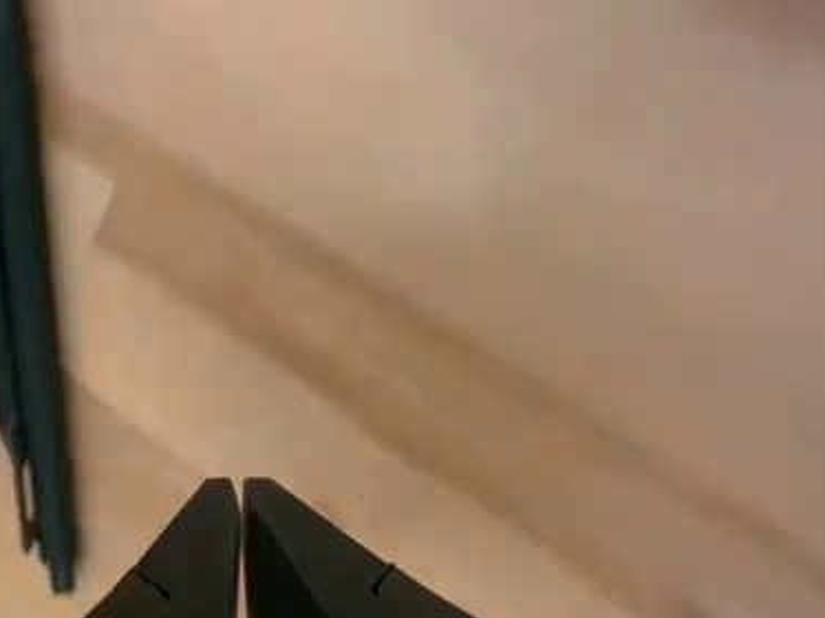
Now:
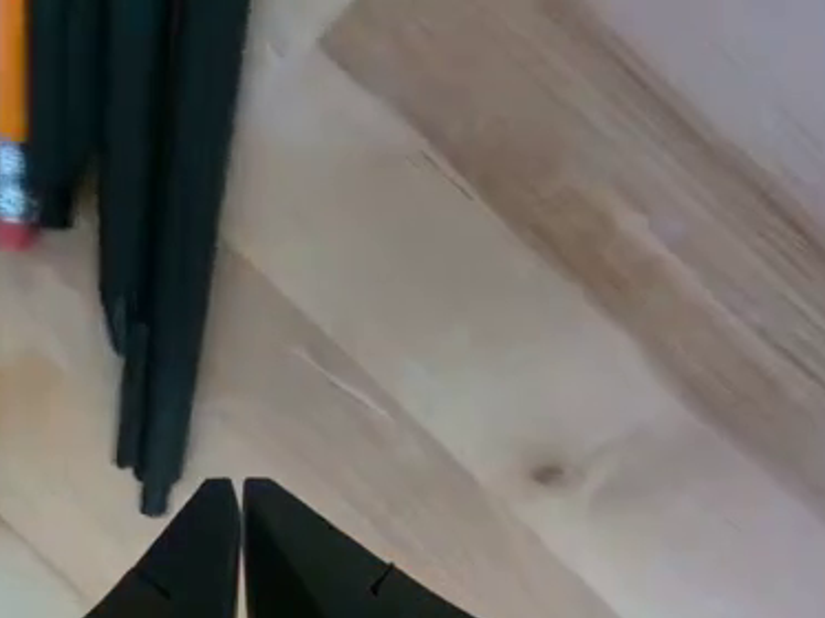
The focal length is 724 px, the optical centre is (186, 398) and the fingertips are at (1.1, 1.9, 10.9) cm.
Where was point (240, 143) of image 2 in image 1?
[64, 306]
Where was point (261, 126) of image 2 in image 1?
[76, 297]
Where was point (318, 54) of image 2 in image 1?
[99, 248]
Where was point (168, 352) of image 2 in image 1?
[47, 460]
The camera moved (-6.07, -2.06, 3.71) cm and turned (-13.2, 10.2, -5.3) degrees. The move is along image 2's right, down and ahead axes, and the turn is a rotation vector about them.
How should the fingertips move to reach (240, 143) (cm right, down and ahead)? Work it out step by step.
In image 1: (64, 306)
Lens distortion: small
Without the rotation = (64, 306) rotated by (13.2, -10.2, 5.3) degrees = (-68, 100)
Disparity in x = -68 − 240 = -308 px
Pixels from centre = -68 − 186 = -254 px
Depth = (focal length × move right − pixels from centre × move ahead) ÷ disparity = (724 × (-6.07) − (-254) × 3.71) ÷ (-308) = (-4394.68 − (-942.34)) ÷ (-308) = -3452.34 ÷ (-308) = 11.2 cm
Right of the camera = (x − centre x) × depth ÷ focal length = (240 − 186) × 11.2 ÷ 724 = 0.8 cm
Down from the camera = (y − centre y) × depth ÷ focal length = (143 − 398) × 11.2 ÷ 724 = -3.9 cm
From the fingertips = (right, down, depth) − fingertips = (0.8, -3.9, 11.2) − (1.1, 1.9, 10.9) = (-0.3, -5.8, 0.3) cm
If I closed now, would that point be between the fingertips? no
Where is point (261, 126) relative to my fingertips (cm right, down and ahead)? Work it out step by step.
In image 1: (76, 297)
Lens distortion: small
Without the rotation = (76, 297) rotated by (13.2, -10.2, 5.3) degrees = (-54, 91)
Disparity in x = -54 − 261 = -315 px
Pixels from centre = -54 − 186 = -240 px
Depth = (focal length × move right − pixels from centre × move ahead) ÷ disparity = (724 × (-6.07) − (-240) × 3.71) ÷ (-315) = (-4394.68 − (-890.4)) ÷ (-315) = -3504.28 ÷ (-315) = 11.1 cm
Right of the camera = (x − centre x) × depth ÷ focal length = (261 − 186) × 11.1 ÷ 724 = 1.1 cm
Down from the camera = (y − centre y) × depth ÷ focal length = (126 − 398) × 11.1 ÷ 724 = -4.2 cm
From the fingertips = (right, down, depth) − fingertips = (1.1, -4.2, 11.1) − (1.1, 1.9, 10.9) = (0.0, -6.1, 0.2) cm
If I closed now, would that point be between the fingertips? no
